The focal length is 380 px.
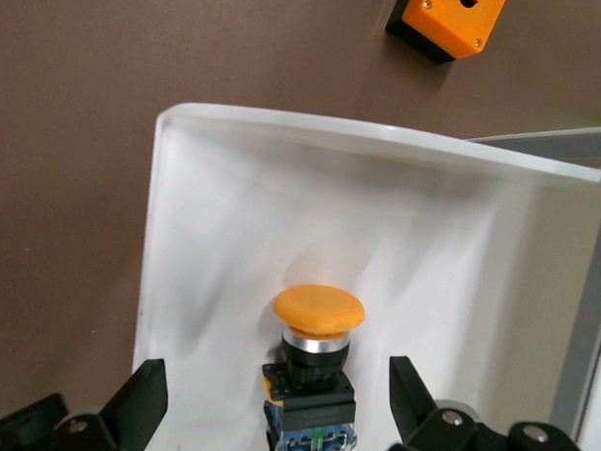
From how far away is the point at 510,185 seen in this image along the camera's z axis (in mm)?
187

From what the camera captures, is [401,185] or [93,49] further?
[93,49]

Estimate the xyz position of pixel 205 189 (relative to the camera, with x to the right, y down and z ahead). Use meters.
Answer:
(-0.041, -0.016, 0.164)

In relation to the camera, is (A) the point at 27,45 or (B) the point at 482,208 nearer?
(B) the point at 482,208

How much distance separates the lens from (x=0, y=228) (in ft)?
1.054

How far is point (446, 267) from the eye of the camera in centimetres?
21.0

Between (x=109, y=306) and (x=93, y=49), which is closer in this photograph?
(x=93, y=49)

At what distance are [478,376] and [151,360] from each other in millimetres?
161

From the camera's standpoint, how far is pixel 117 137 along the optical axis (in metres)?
0.335

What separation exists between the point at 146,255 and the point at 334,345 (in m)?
0.099

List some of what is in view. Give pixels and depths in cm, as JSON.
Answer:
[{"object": "orange-capped button", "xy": [318, 366], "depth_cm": 18.8}, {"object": "pulled-out white drawer", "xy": [213, 244], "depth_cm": 17.5}]

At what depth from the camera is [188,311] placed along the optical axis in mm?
179

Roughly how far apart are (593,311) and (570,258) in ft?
0.075

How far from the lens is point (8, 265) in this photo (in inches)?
12.91

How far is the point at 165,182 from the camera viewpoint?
0.155 meters

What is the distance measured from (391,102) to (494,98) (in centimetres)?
13.9

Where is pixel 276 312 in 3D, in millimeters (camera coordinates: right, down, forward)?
(-12, 44, 192)

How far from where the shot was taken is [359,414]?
22.8 cm
